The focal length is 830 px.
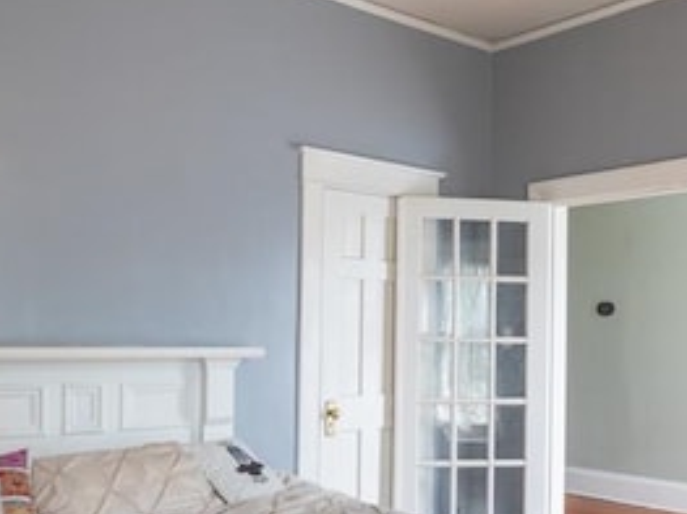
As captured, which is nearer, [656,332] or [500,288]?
[500,288]

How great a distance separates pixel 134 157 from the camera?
3.46 m

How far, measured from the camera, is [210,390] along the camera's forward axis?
344 cm

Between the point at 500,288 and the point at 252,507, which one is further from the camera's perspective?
the point at 500,288

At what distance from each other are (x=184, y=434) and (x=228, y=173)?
3.63 ft

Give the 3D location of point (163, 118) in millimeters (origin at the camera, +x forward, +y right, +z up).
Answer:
(3542, -687, 531)

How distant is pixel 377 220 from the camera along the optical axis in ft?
13.7

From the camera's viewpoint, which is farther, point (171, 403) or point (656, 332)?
point (656, 332)

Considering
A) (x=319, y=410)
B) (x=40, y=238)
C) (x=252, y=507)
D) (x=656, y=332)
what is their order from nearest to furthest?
(x=252, y=507) < (x=40, y=238) < (x=319, y=410) < (x=656, y=332)

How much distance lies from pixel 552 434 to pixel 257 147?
1.98 m

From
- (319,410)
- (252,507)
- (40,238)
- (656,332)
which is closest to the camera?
(252,507)

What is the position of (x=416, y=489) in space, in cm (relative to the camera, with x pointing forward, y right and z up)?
(402, 37, -116)

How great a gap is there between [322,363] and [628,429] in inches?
125

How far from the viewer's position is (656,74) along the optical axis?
12.3ft

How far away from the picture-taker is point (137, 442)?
3.28 meters

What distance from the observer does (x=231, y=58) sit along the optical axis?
375 centimetres

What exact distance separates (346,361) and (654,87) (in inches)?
75.6

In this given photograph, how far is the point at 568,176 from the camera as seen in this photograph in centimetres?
414

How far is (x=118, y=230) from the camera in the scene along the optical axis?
11.1 feet

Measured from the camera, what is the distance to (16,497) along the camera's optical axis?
2.55m

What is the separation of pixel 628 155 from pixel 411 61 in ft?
3.94

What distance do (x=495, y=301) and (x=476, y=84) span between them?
1234 mm

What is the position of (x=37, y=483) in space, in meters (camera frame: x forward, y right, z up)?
(2.64, -0.91, -0.70)
